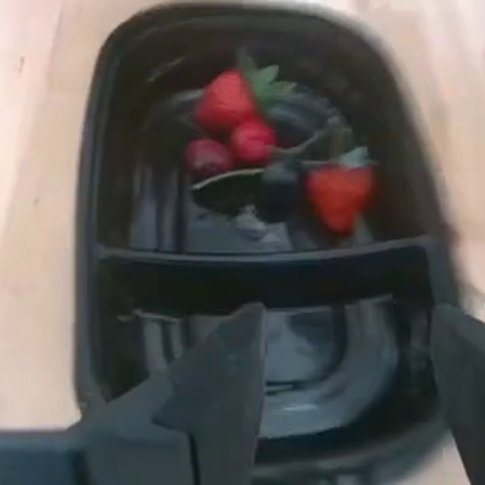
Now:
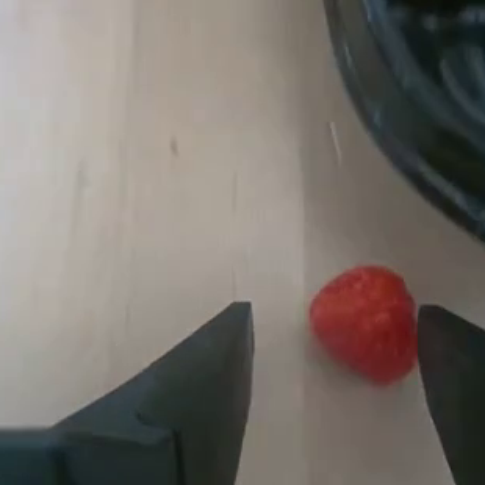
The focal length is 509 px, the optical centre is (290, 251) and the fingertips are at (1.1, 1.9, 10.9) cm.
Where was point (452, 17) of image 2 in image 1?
[154, 308]
